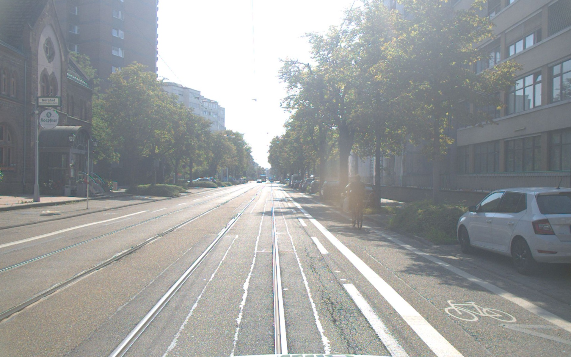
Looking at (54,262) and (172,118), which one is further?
(172,118)

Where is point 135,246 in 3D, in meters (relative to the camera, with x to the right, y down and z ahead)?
(-3.41, 1.49, 10.60)

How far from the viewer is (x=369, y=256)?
9714 millimetres

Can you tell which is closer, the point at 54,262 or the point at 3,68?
the point at 54,262

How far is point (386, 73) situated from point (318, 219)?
6326 mm

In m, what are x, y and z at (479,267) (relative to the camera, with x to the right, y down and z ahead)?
(3.59, 1.66, 9.12)

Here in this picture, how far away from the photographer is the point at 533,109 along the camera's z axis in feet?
109

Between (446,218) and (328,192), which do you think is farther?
(328,192)

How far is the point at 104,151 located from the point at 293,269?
156 ft

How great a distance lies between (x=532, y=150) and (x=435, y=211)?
2341 cm

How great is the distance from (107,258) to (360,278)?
4.86m

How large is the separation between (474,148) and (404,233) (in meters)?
31.7

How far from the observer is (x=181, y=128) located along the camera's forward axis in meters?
42.8

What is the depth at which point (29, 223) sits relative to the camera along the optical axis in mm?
16345

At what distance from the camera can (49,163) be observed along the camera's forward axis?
1260 inches

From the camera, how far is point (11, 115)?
27533mm

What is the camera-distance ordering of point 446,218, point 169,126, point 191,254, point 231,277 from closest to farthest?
point 231,277, point 191,254, point 446,218, point 169,126

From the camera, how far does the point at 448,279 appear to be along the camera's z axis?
7713 mm

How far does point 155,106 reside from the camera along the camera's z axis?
40008 millimetres

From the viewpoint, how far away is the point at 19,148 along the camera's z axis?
93.3 ft

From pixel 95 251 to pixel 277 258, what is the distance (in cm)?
382

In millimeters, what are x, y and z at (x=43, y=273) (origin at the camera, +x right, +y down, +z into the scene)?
(-3852, 1455, 7496)

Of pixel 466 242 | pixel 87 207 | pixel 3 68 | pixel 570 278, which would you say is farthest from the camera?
pixel 3 68
